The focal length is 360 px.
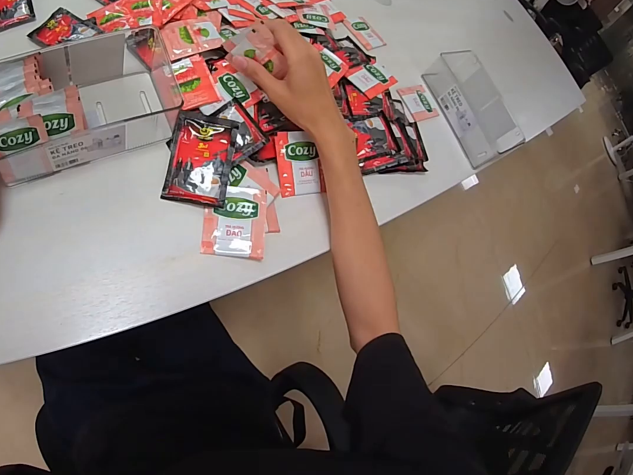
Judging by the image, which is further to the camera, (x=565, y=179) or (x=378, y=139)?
(x=565, y=179)

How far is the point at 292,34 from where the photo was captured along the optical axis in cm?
34.4

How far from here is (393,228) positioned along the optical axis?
52.31 inches

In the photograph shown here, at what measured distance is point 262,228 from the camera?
375mm

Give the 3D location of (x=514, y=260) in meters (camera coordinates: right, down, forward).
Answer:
(1.086, 0.169, 1.772)

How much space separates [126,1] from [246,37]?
20.6 cm

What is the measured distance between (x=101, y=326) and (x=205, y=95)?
0.279 metres

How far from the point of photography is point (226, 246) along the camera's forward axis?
0.363m

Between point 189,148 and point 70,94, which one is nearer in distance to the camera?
point 70,94

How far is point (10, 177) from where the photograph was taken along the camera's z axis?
10.18 inches

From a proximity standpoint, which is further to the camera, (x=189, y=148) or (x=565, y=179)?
(x=565, y=179)

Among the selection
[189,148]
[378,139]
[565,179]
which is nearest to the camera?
[189,148]

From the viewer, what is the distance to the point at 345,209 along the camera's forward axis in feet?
1.307

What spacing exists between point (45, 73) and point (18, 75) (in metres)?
0.030

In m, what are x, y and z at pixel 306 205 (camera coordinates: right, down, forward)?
(-0.012, -0.037, 0.424)

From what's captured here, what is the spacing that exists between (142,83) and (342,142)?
24.8cm

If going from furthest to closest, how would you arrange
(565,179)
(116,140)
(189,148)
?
1. (565,179)
2. (189,148)
3. (116,140)

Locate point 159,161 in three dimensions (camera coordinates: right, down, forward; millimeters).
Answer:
(-168, -79, 356)

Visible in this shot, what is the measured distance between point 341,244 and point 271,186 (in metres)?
0.101

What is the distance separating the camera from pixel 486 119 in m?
0.639

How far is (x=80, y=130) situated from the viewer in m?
0.281

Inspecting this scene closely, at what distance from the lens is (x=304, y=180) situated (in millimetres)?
425

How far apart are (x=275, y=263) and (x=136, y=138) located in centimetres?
20.7
